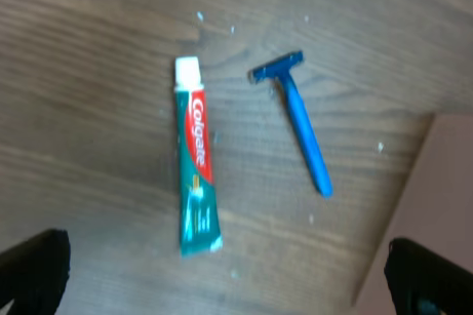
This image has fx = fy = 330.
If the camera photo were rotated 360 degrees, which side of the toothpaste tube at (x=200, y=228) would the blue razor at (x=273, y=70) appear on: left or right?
right
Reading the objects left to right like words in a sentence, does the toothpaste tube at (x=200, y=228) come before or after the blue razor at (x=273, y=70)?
before
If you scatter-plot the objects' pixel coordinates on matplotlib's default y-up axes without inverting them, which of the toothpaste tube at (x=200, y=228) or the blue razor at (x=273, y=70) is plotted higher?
the toothpaste tube
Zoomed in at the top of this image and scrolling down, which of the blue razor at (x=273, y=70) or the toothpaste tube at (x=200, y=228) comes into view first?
the blue razor
